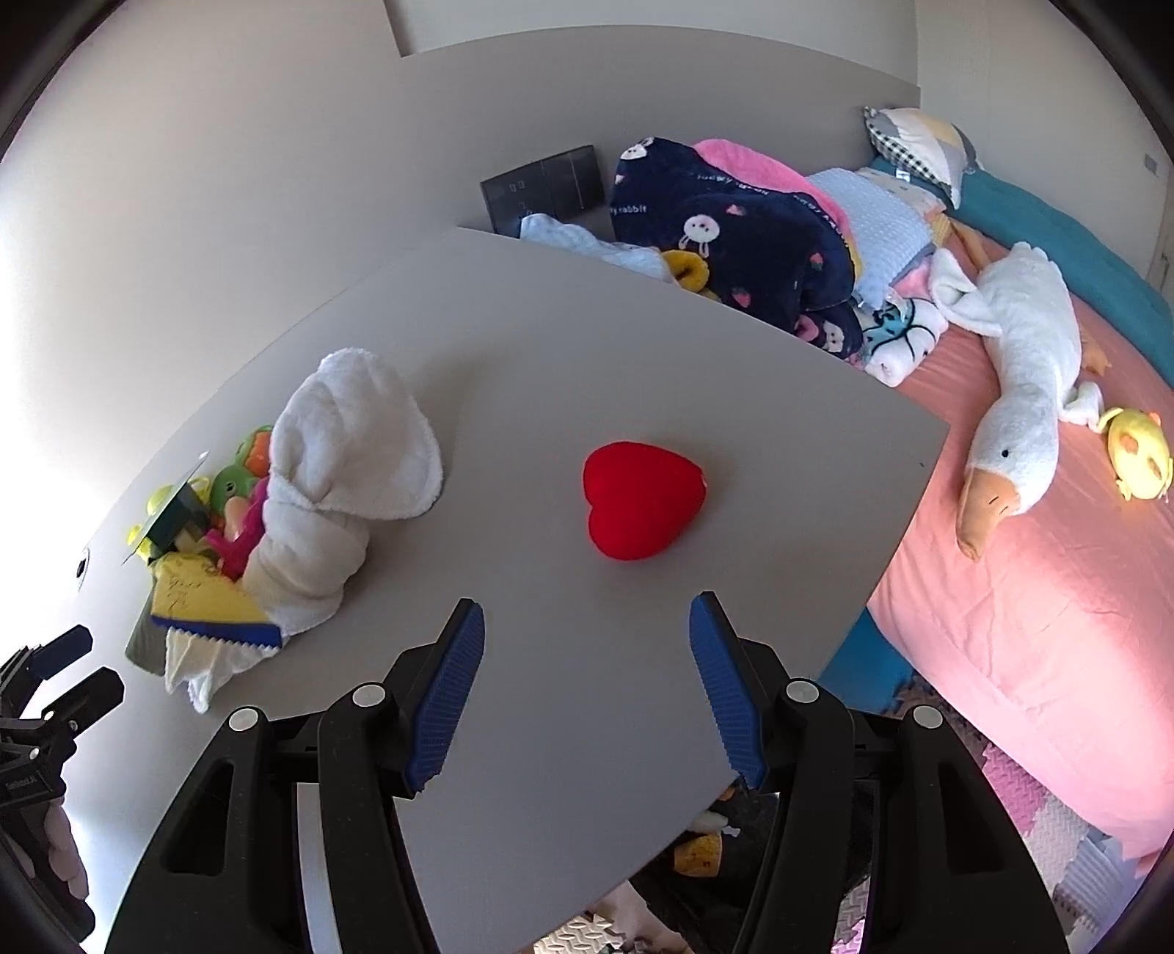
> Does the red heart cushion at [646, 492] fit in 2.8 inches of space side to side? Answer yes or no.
Yes
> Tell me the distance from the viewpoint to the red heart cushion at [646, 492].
6.3 inches
